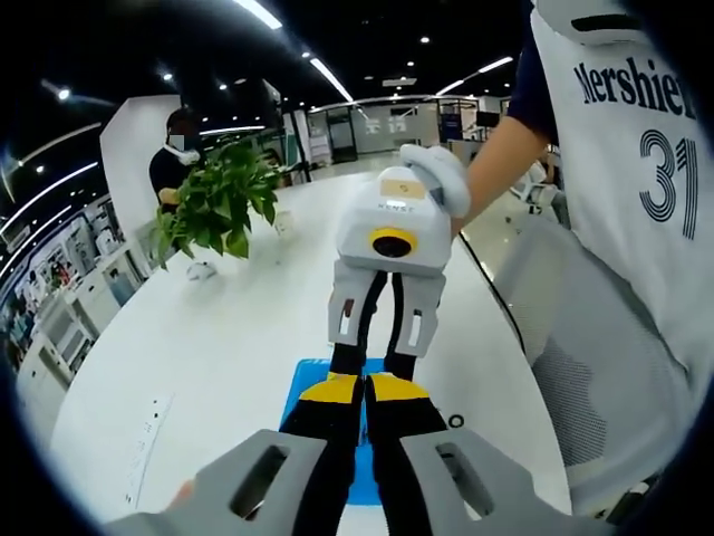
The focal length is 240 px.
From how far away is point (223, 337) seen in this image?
0.393 meters

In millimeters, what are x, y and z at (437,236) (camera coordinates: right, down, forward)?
(44, -19, 129)

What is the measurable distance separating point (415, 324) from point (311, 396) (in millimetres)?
97

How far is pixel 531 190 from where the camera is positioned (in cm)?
177.3

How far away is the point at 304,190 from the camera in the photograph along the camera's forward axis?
1.425 m

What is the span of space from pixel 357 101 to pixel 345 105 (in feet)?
1.133

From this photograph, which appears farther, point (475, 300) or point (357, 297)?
point (475, 300)

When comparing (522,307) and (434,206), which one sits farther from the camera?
(522,307)

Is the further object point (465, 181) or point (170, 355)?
point (170, 355)

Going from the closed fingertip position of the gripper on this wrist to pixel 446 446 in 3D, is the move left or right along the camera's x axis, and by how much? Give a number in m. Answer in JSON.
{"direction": "right", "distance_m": 0.021}

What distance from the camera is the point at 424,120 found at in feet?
16.713

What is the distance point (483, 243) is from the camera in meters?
2.040

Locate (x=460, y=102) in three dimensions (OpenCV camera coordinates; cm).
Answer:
(265.0, -445.1, 467.6)

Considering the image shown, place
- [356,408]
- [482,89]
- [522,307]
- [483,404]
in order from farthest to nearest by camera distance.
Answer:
[482,89] → [522,307] → [483,404] → [356,408]

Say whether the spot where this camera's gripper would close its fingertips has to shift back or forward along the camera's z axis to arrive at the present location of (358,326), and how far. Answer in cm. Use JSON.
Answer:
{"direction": "forward", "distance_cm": 5.0}

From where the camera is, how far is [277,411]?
10.23 inches

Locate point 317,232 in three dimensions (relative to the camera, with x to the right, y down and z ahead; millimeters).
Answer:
(-140, -120, 752)

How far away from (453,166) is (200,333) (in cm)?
53.0

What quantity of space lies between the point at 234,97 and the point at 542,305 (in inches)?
199.81

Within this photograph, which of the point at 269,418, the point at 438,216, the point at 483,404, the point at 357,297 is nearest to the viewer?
the point at 438,216

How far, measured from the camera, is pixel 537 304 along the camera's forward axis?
0.989ft

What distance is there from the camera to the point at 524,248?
0.335 metres

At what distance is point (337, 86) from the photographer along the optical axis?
4.166m

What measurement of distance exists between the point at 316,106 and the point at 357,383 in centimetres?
678.7

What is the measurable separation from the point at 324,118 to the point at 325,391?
6.695 meters

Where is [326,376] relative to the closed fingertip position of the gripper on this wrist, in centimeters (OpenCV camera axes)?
(-4.8, 8.0, 16.5)

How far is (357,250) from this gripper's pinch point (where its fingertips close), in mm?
81
